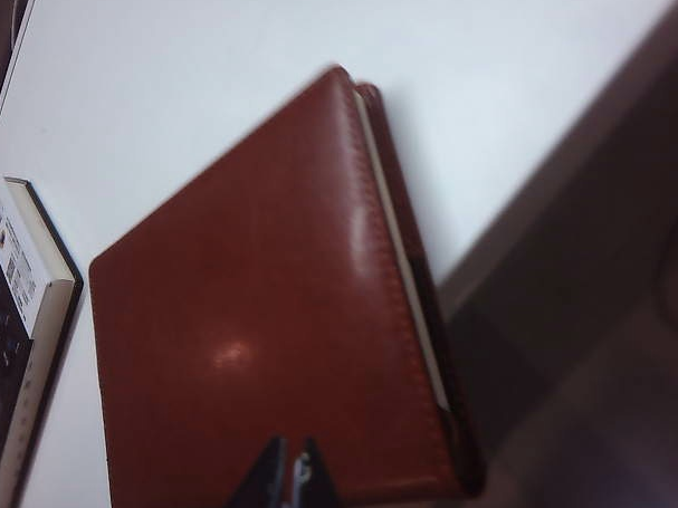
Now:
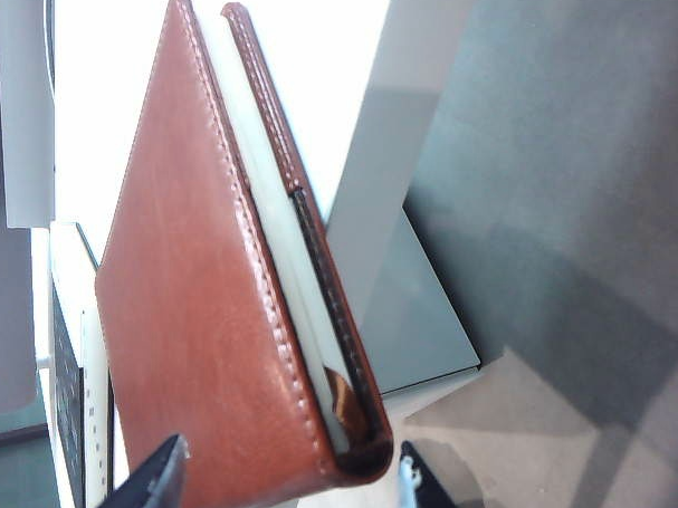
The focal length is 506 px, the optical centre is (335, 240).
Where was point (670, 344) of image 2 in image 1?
[534, 381]
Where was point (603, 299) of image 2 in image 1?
[486, 334]
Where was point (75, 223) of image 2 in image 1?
[25, 182]
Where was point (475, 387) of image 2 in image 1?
hidden
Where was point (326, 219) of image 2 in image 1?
[438, 287]
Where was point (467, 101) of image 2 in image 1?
hidden
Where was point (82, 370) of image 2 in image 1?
[31, 342]
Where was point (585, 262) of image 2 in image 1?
[478, 300]
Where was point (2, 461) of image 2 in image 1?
out of view
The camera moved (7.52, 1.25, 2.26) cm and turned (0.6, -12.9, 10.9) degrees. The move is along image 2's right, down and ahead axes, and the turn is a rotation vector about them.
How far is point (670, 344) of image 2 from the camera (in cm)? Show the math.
In image 1: (534, 381)
Lens distortion: small
Without the rotation = (534, 381) rotated by (-0.6, 12.9, -10.9) degrees = (710, 348)
Parallax in x = 710 - 670 = 40 px
Pixels from centre = 710 - 335 = 375 px
Depth = (focal length · move right - pixels from centre · move ahead) / parallax = (506 · 7.52 - 375 · 2.26) / 40 = (3805.12 - 847.5) / 40 = 2957.62 / 40 = 73.9 cm
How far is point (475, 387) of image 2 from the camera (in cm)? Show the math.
In image 1: hidden, so can't triangulate
Depth ≈ 107.5 cm
